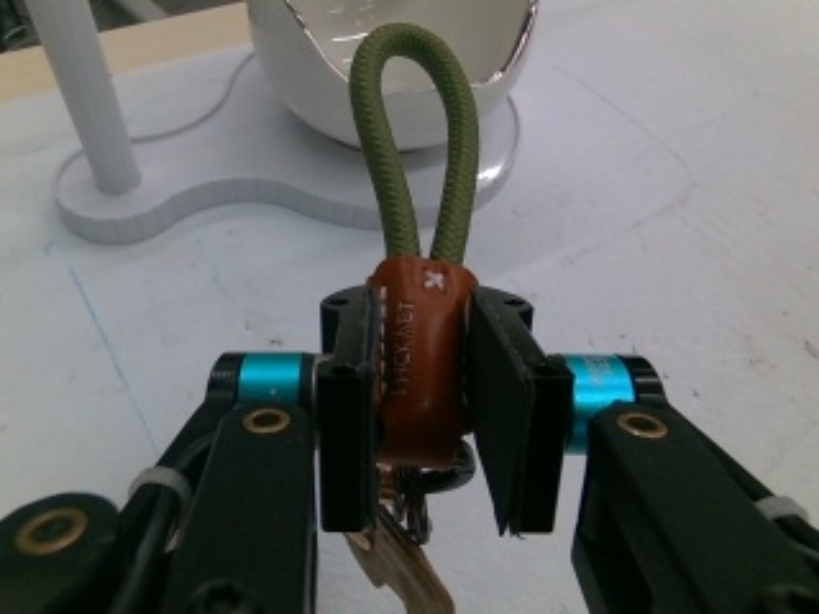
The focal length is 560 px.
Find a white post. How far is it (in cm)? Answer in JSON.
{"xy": [65, 24], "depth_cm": 19.7}
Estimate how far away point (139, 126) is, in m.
0.29
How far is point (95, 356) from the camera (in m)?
0.23
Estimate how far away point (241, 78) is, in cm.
32.0
